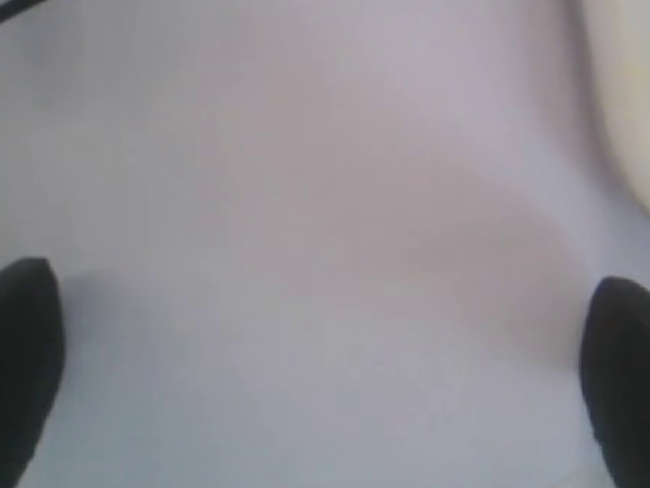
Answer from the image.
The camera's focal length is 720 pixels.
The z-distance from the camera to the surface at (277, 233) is 128 millimeters.
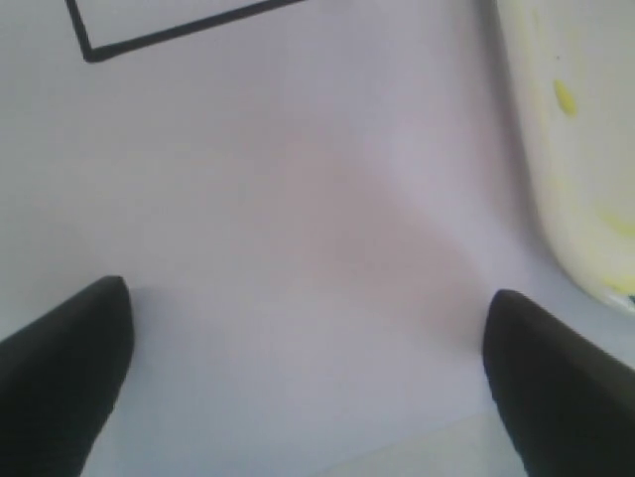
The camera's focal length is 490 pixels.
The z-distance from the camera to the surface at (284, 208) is 129 millimeters.
